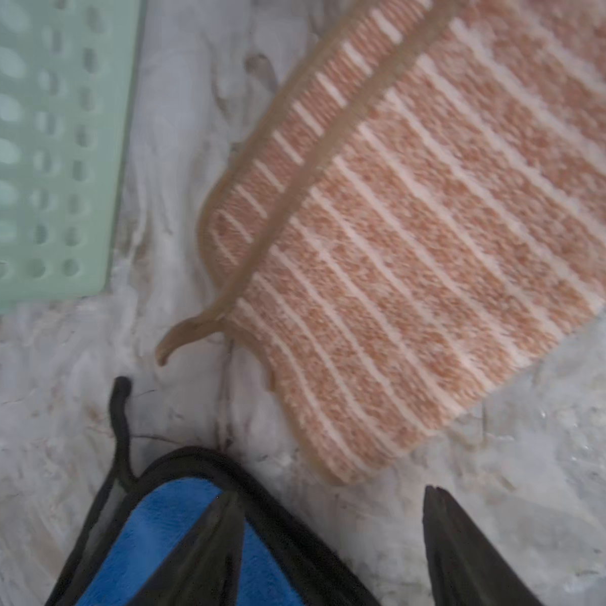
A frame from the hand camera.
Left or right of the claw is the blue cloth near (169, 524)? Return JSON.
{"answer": "left"}
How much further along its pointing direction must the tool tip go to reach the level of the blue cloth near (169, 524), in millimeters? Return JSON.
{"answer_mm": 41}
